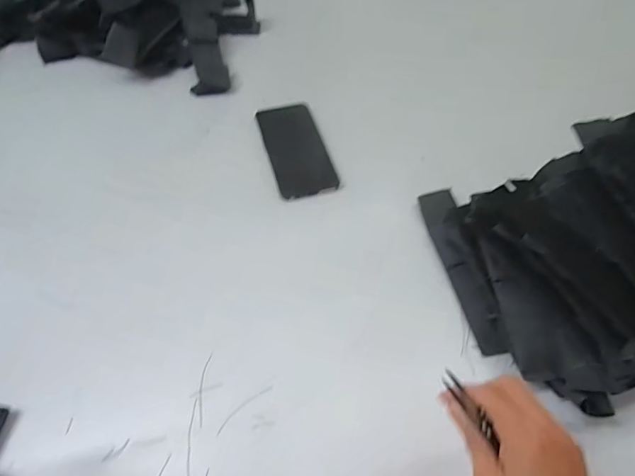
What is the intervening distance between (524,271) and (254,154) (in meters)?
0.354

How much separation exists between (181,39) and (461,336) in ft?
2.093

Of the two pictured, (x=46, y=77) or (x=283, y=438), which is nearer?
(x=283, y=438)

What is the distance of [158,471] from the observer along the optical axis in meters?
0.374

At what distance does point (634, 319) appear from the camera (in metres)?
0.360

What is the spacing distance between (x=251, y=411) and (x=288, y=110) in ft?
1.345

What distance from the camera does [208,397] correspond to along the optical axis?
16.00 inches

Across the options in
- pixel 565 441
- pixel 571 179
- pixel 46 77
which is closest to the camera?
pixel 565 441

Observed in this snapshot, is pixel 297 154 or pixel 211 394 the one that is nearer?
pixel 211 394

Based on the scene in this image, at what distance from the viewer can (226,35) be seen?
2.438ft

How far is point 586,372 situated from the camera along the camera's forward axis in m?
0.370

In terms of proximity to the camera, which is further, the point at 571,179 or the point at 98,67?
the point at 98,67

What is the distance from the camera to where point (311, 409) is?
39.6 cm

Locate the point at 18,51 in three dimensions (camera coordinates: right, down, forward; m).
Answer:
(-0.485, -0.303, 0.712)

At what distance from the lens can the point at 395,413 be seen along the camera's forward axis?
1.280ft

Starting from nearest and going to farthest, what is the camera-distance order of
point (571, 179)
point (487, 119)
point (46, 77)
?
1. point (571, 179)
2. point (487, 119)
3. point (46, 77)

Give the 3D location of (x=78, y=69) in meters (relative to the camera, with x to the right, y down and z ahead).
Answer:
(-0.380, -0.268, 0.699)

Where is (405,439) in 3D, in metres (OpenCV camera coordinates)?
(0.076, 0.173, 0.378)

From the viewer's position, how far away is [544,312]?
40.1 cm

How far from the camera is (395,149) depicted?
0.580 meters

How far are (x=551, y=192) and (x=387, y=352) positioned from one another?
23.1 centimetres

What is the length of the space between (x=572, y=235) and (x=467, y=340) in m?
0.140
